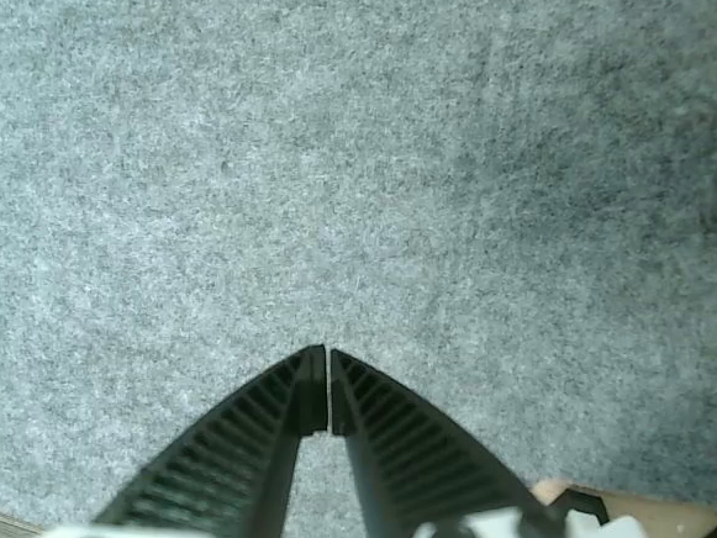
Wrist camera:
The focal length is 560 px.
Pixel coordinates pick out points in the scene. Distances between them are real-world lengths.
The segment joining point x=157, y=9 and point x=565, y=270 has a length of 187 millimeters.
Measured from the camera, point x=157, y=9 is 220 millimeters away.
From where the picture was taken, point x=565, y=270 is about 204 millimeters away.
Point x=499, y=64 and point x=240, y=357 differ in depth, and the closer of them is point x=499, y=64.
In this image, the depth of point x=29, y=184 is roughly 243 millimeters.
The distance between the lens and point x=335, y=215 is 218 millimeters.
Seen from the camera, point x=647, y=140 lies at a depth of 193 millimeters.
